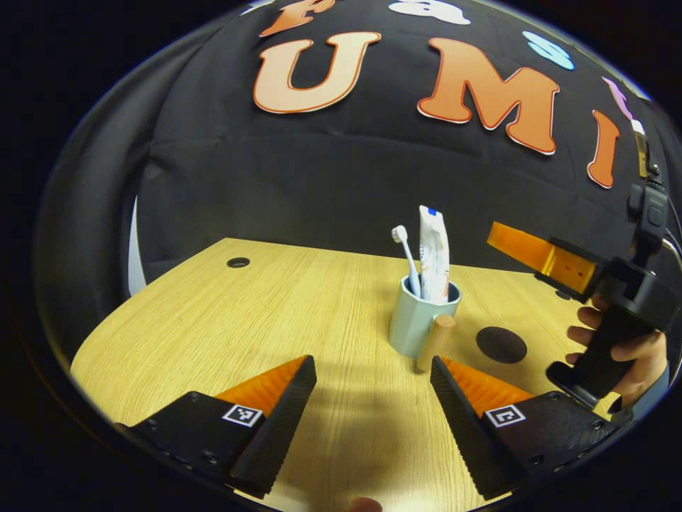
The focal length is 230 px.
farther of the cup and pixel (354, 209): pixel (354, 209)
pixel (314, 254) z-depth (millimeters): 573
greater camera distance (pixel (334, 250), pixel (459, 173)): pixel (334, 250)
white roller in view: no
